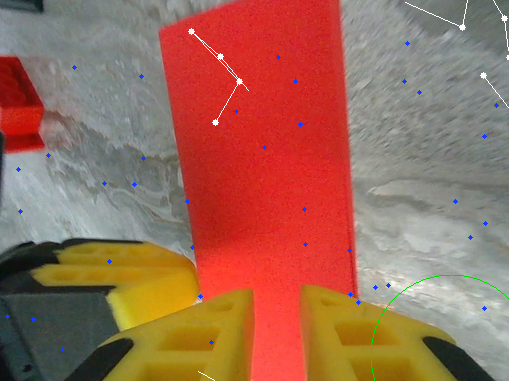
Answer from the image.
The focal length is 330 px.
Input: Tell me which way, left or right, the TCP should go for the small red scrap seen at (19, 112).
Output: Left.
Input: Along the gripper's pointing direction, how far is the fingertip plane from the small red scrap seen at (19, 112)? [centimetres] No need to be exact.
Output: ~22cm.
